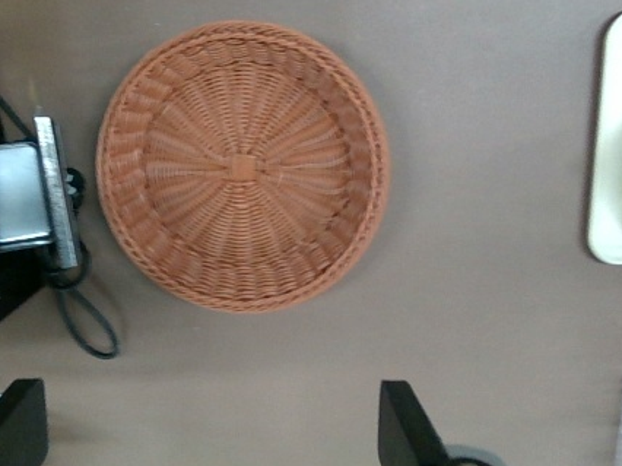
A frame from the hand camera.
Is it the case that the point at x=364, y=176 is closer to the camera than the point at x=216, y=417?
yes

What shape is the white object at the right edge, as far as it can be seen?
The part in view looks like a long strip with rounded corners.

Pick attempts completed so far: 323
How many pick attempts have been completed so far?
So far, 323 pick attempts have been completed.

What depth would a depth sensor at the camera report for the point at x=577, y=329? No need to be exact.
26 in

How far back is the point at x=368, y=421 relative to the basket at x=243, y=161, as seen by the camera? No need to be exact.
4 in

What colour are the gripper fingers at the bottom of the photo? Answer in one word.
Black

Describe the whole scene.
A round, orange-brown woven basket sits empty on a plain grey surface. On the left there is a metallic device with a dark cable, and part of a white object shows at the right edge. Two dark gripper fingers reach in from the bottom.

